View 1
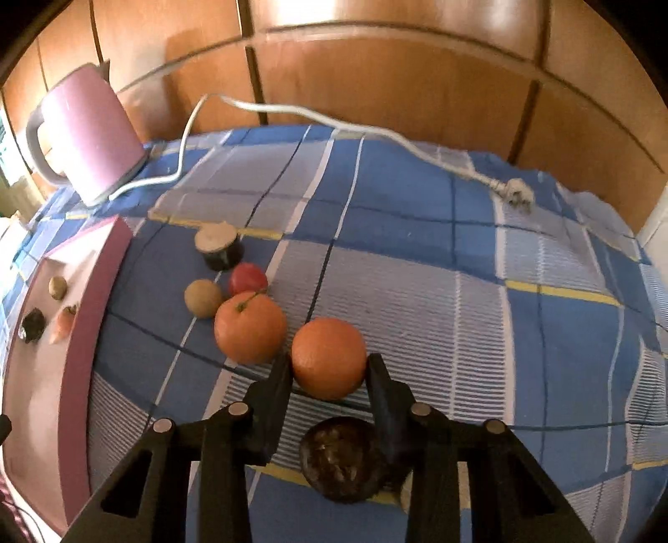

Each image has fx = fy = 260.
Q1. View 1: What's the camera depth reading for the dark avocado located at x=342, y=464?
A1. 9.3 cm.

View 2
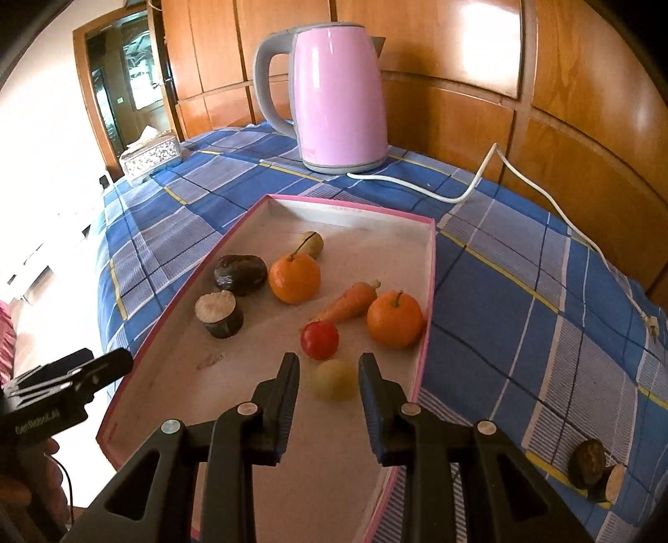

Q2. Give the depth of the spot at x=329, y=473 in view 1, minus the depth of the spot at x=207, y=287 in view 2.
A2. -12.9 cm.

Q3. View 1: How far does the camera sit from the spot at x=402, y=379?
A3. 13.6 cm.

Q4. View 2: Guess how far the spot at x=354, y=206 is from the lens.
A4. 25.5 cm.

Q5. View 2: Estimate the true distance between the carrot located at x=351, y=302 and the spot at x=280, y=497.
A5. 14.6 cm.

